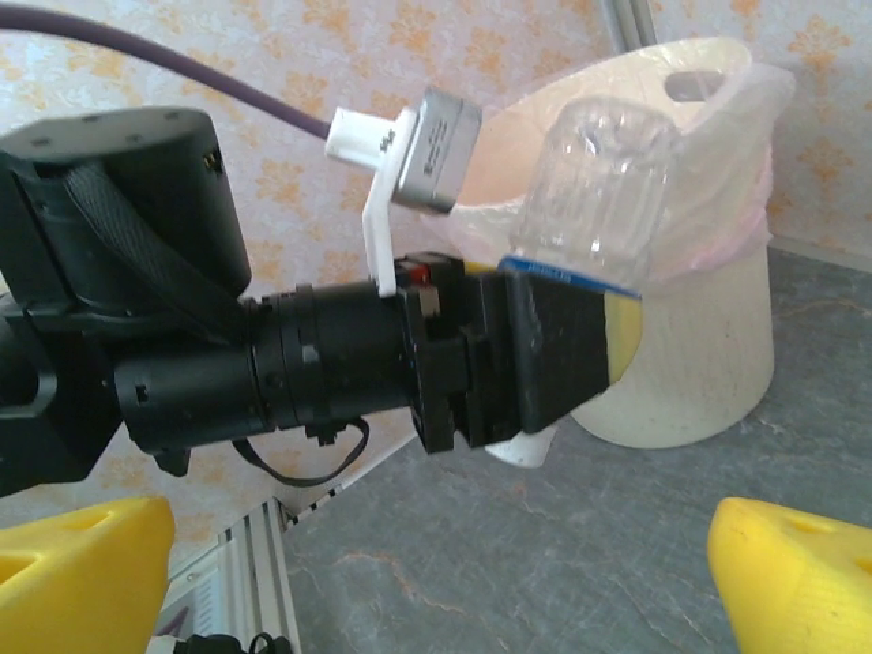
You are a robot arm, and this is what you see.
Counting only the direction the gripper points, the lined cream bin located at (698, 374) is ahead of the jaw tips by 12 inches.
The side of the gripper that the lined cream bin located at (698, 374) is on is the right.
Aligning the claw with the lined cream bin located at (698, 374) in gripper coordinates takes 8 inches right and 6 inches down.
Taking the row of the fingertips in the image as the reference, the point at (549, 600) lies below it.
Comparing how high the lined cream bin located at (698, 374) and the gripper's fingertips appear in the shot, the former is higher.
